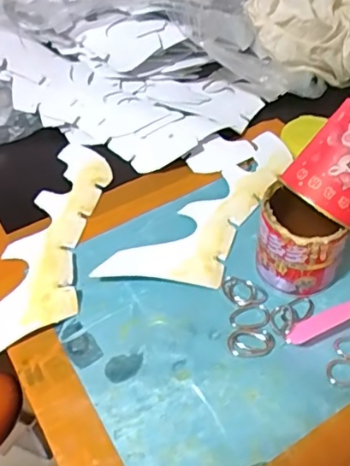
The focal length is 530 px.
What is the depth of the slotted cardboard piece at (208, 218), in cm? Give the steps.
Opposite edges: (107, 278), (271, 132)
Real size ≈ 19.3 cm
Apparent size = √((271 − 107)² + (278 − 132)²) = 220 px
Depth = focal length × real size ÷ apparent size = 530 × 19.3 ÷ 220 = 46.5 cm
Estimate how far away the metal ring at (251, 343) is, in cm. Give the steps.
Opposite edges: (227, 343), (275, 343)
Real size ≈ 3.4 cm
Apparent size = 275 − 227 = 48 px
Depth = focal length × real size ÷ apparent size = 530 × 3.4 ÷ 48 = 37.5 cm
